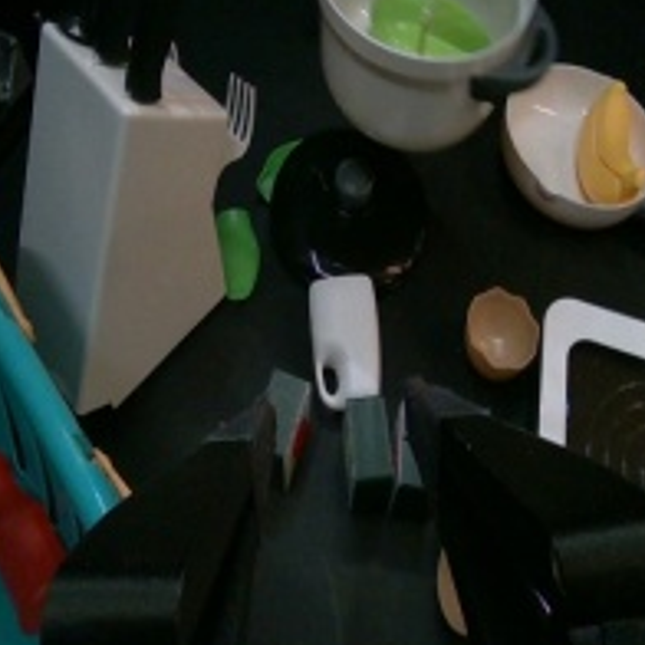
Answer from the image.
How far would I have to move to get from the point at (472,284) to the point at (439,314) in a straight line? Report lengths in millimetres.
My estimate is 32 millimetres.
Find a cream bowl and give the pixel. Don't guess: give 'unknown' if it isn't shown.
(547,139)
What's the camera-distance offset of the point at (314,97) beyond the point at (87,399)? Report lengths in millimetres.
Depth difference is 144 millimetres.
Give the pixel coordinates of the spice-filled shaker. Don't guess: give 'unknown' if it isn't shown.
unknown
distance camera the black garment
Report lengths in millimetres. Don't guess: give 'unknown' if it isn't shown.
unknown
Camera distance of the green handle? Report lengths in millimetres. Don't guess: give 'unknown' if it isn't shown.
Looks like 351 millimetres.
